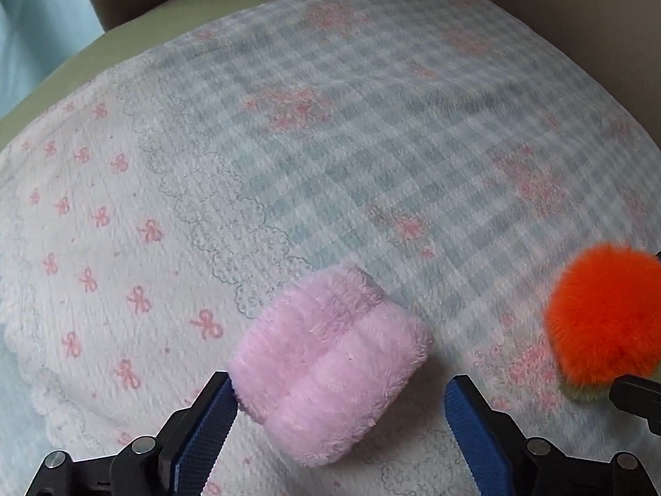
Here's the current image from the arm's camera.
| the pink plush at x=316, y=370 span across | 1.9 inches |
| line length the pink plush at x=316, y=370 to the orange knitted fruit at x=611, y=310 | 4.8 inches |
